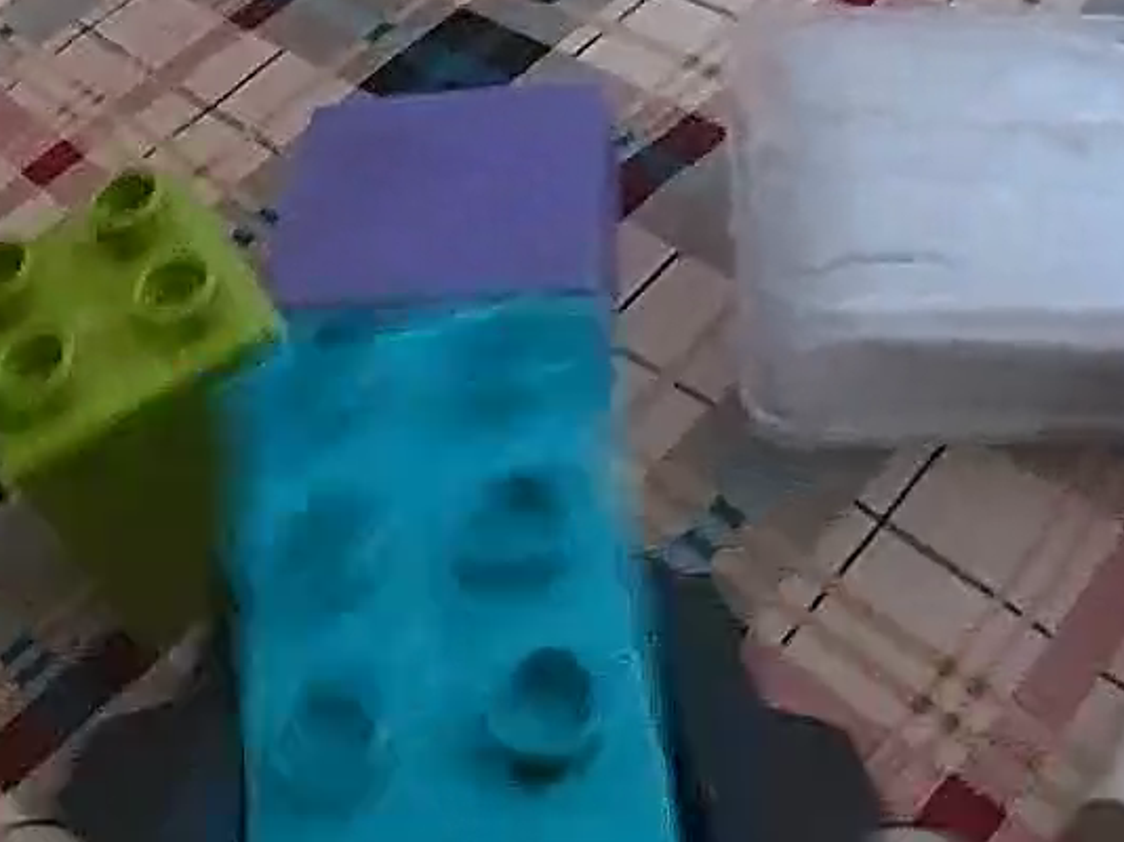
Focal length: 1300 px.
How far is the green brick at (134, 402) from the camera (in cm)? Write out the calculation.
Physical size ≈ 3.0 cm
Edges: (12, 498), (267, 299)
Size in the image = √((267 - 12)² + (498 - 299)²) = 323 px
Distance = focal length · physical size / size in the image = 1300 · 3.0 / 323 = 12.1 cm
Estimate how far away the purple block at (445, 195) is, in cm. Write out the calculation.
Physical size ≈ 4.2 cm
Edges: (280, 192), (618, 199)
Size in the image = √((618 - 280)² + (199 - 192)²) = 338 px
Distance = focal length · physical size / size in the image = 1300 · 4.2 / 338 = 16.2 cm
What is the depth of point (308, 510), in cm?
9.9
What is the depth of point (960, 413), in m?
0.133
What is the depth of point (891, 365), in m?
0.130
